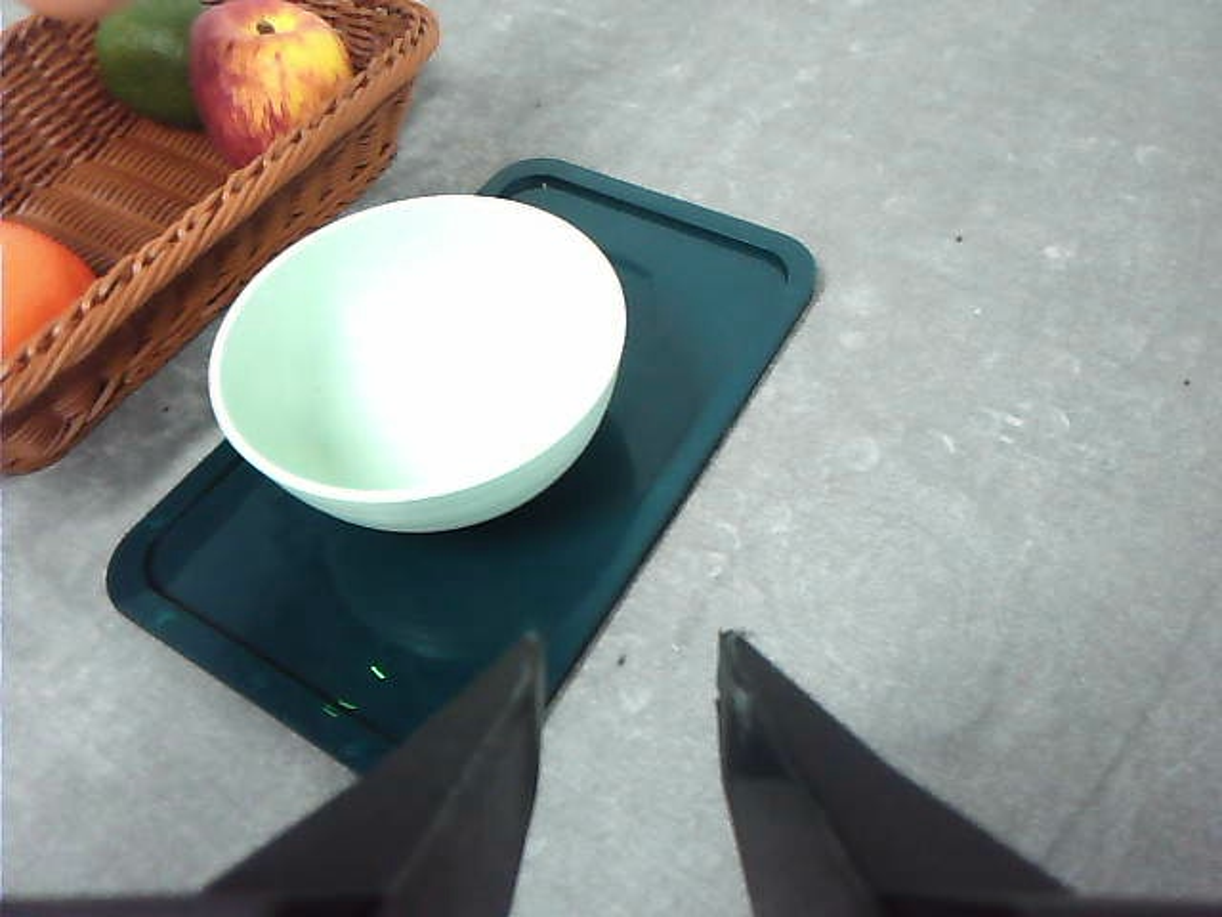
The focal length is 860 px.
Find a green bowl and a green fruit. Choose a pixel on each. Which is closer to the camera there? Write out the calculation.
Green bowl: pixel (413, 371), depth ≈ 33.3 cm
Green fruit: pixel (142, 42), depth ≈ 40.1 cm
Comparison: 33.3 < 40.1
Answer: green bowl
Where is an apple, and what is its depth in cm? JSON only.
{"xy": [270, 62], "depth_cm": 37.1}
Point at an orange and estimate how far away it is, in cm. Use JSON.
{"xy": [44, 276], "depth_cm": 31.4}
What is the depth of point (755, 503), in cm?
30.9
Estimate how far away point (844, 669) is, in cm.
27.3
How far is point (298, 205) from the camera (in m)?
0.379
